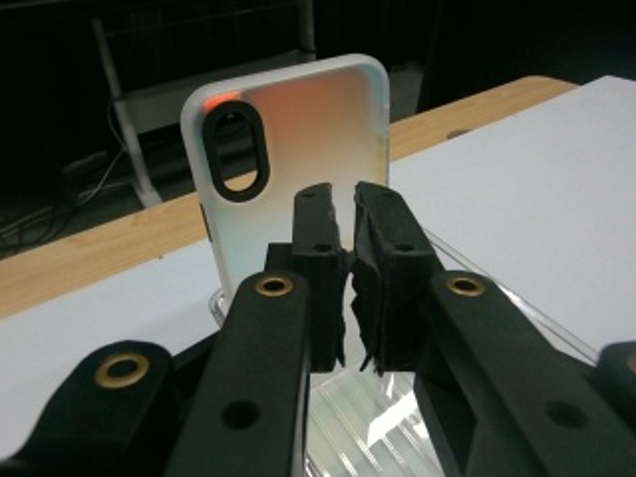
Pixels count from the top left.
Q: Estimate the distance from the camera to the case at (x=289, y=148).
(A) 7 centimetres
(B) 14 centimetres
(C) 2 centimetres
(D) 4 centimetres
A: (B)
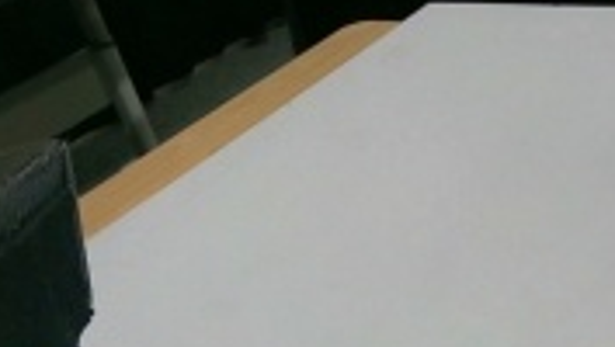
Q: Estimate the distance from the camera to the spot at (x=425, y=85).
(A) 54 centimetres
(B) 29 centimetres
A: (A)
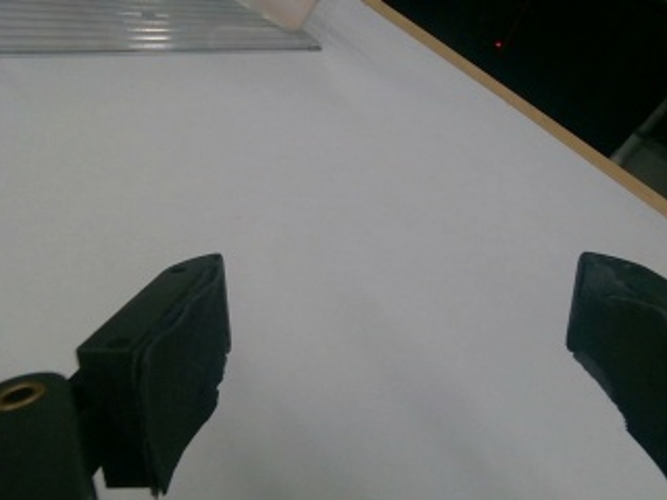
Q: Estimate the distance from the camera to the spot at (x=542, y=207).
(A) 17 centimetres
(B) 31 centimetres
(C) 56 centimetres
(D) 9 centimetres
A: (B)
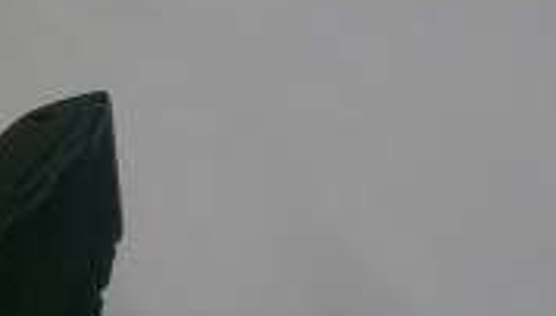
Q: Estimate the distance from the camera to the spot at (x=151, y=239).
(A) 11 centimetres
(B) 4 centimetres
(C) 6 centimetres
(D) 20 centimetres
A: (D)
